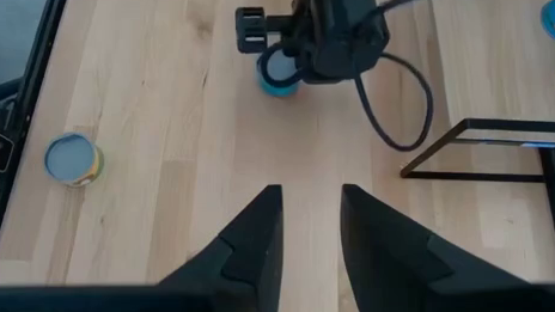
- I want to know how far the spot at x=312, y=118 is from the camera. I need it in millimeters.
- 544 mm.
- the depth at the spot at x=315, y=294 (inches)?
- 18.7 in.
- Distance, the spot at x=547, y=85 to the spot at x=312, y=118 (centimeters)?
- 27.7 cm.
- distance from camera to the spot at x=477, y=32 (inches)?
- 16.8 in.
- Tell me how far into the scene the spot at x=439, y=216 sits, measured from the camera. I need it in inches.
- 20.1 in.
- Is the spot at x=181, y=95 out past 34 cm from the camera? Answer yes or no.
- Yes.
